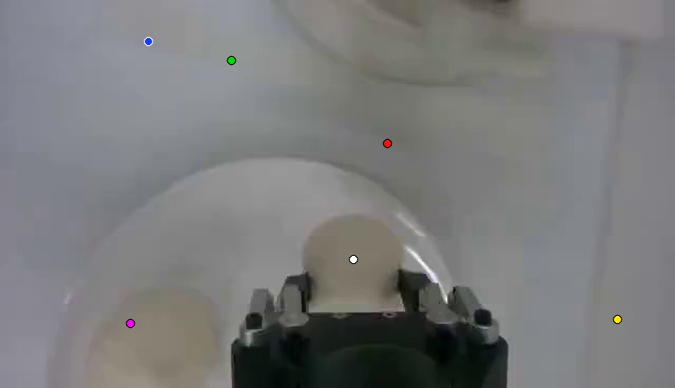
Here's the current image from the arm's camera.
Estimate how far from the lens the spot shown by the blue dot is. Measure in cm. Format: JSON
{"value_cm": 27.1}

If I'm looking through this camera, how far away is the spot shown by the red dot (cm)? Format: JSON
{"value_cm": 31.5}

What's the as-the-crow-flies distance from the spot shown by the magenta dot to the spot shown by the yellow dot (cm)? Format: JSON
{"value_cm": 48.0}

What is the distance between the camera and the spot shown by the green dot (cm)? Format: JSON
{"value_cm": 28.5}

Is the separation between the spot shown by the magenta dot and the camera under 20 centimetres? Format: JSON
{"value": false}

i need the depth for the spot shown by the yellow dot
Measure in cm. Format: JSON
{"value_cm": 37.6}

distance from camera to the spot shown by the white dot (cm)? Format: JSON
{"value_cm": 18.7}

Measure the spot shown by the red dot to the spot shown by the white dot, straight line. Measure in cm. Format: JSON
{"value_cm": 15.7}

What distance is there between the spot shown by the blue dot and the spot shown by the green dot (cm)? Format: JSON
{"value_cm": 6.5}

